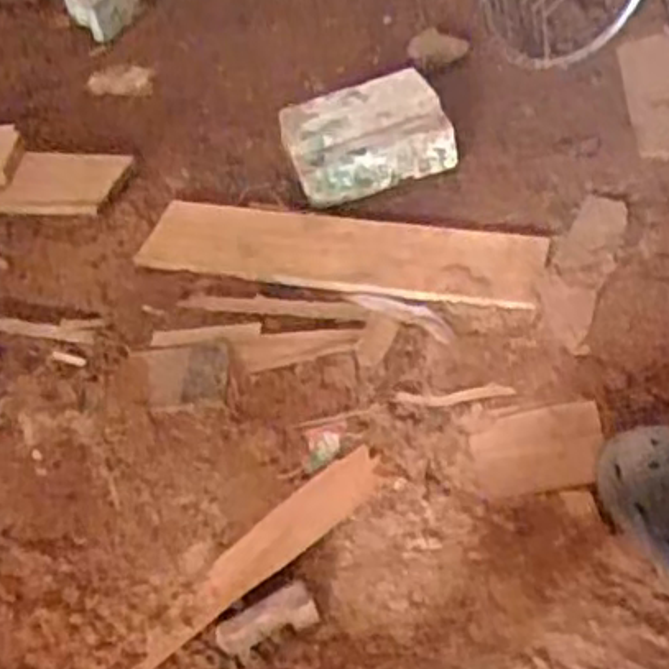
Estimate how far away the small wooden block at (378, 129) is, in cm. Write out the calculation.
Edges: (291, 163), (446, 113)
Actual span ~ 17.9 cm
Apparent span = sqrt((446 - 291)**2 + (163 - 113)**2) = 163 px
Focal length ~ 970 px
Distance = focal length * actual span / apparent span = 970 * 17.9 / 163 = 106.5 cm
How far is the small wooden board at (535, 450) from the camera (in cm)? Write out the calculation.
Edges: (469, 460), (604, 441)
Actual span ~ 11.1 cm
Apparent span = sqrt((604 - 469)**2 + (460 - 441)**2) = 136 px
Distance = focal length * actual span / apparent span = 970 * 11.1 / 136 = 79.2 cm
